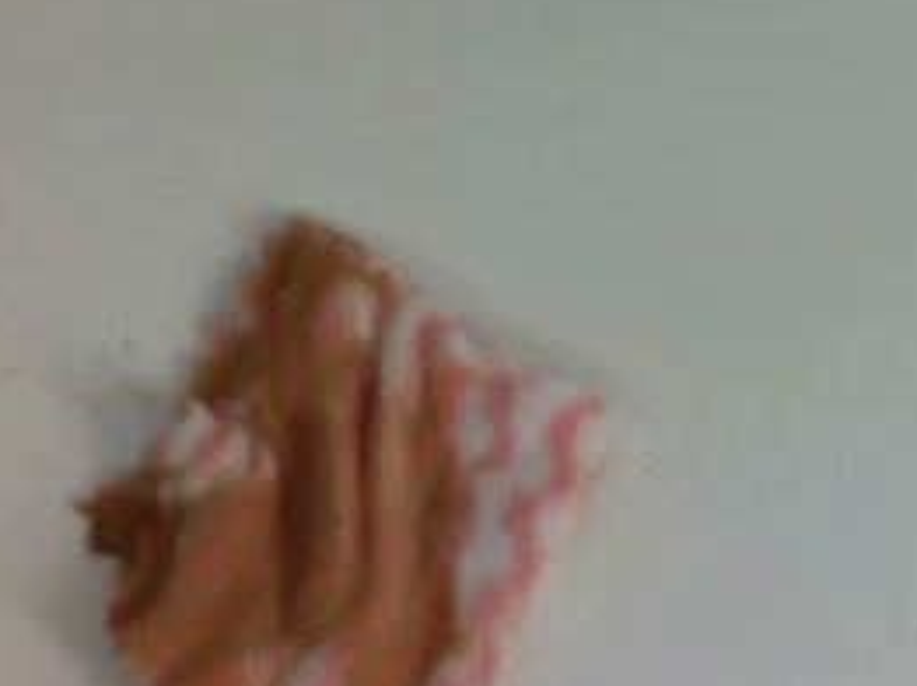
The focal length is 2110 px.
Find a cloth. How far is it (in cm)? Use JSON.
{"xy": [334, 533], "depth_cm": 44.0}
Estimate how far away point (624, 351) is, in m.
0.486
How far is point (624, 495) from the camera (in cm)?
47.1
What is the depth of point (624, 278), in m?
0.495
